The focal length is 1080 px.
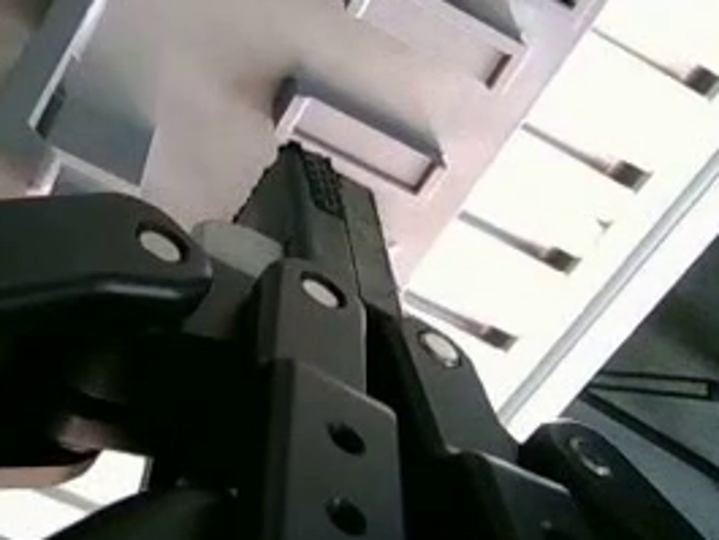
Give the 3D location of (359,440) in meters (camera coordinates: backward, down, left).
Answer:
(-0.098, 0.016, 0.000)

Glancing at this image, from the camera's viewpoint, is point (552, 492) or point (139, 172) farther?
point (139, 172)

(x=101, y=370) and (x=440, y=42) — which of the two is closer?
(x=101, y=370)

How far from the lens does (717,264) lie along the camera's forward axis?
137.5 cm

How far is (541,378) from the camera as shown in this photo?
0.44 meters

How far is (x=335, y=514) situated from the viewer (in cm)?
8.8

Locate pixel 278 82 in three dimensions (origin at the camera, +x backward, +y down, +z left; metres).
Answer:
(-0.356, -0.062, 0.027)

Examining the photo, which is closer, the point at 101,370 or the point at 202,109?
the point at 101,370

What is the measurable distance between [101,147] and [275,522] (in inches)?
10.73

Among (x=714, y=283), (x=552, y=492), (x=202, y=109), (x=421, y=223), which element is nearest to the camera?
(x=552, y=492)

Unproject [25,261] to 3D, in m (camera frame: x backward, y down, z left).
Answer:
(-0.101, -0.001, 0.032)

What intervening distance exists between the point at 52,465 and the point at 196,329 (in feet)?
0.07

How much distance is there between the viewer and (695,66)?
37.3 cm

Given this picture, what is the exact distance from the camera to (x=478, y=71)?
350 mm

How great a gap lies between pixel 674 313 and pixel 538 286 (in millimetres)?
1050

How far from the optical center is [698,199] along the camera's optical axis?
0.40 m

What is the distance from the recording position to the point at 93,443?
0.362ft

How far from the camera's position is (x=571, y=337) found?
16.84 inches

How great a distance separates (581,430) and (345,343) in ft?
0.11

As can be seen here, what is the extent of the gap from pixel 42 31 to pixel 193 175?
10.5cm

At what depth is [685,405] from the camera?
1.40 meters

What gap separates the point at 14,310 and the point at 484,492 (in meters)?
0.05

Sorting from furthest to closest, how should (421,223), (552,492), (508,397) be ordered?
(508,397), (421,223), (552,492)
